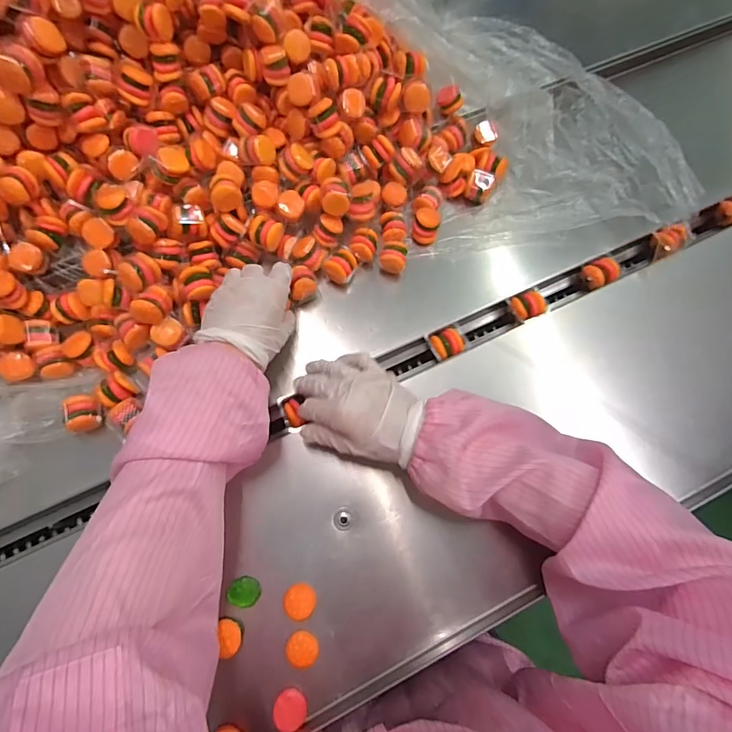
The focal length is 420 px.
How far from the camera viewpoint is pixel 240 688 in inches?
14.37

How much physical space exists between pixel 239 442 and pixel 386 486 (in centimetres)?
15.6

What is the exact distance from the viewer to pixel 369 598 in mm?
386

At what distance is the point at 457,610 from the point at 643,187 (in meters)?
0.517

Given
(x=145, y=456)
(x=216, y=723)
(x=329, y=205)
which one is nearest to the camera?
(x=145, y=456)

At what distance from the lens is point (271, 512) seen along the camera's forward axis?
39.8cm

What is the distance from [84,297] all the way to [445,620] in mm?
473

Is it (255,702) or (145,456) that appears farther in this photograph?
(255,702)

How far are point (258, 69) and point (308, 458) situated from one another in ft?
1.365

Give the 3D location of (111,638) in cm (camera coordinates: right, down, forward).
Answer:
(-13.8, 14.8, 23.0)

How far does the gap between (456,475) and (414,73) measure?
1.434ft

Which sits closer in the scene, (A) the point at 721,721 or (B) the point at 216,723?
(A) the point at 721,721

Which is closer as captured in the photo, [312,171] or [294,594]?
[294,594]

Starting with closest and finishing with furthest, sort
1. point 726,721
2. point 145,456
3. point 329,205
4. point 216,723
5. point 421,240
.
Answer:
point 726,721
point 145,456
point 216,723
point 329,205
point 421,240

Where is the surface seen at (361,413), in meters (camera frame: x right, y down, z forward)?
(-0.004, 0.040, 0.353)

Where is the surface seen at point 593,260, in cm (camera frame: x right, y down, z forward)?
(26.6, -12.3, 49.3)

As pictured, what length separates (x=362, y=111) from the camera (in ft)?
1.515

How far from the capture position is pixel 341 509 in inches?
15.86

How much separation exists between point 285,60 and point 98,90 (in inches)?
7.60

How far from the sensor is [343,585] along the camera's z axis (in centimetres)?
38.7

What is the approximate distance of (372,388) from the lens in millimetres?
371

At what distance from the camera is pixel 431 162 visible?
47.8 centimetres

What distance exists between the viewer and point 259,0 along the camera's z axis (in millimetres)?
421
